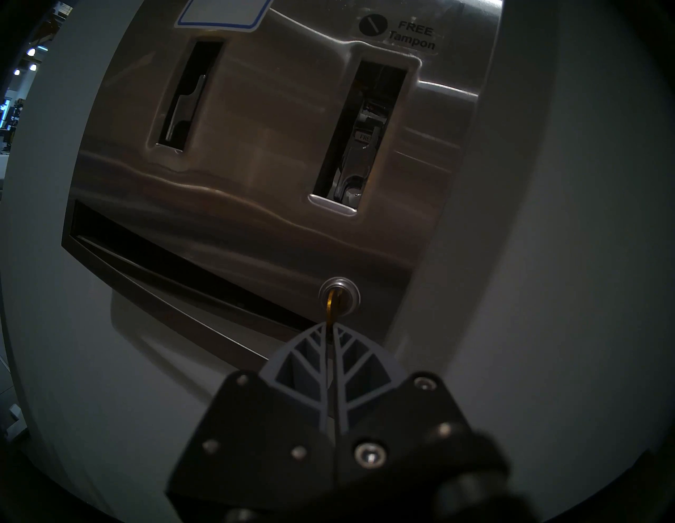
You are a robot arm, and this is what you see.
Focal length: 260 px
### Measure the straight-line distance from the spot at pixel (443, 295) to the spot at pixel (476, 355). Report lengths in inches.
roughly 2.9in

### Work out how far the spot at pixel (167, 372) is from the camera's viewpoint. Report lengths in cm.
roughly 26.2cm

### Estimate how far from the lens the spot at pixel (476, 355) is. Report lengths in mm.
roughly 243mm

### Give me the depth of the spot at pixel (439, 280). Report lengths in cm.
roughly 24.0cm

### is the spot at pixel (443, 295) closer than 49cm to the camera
yep

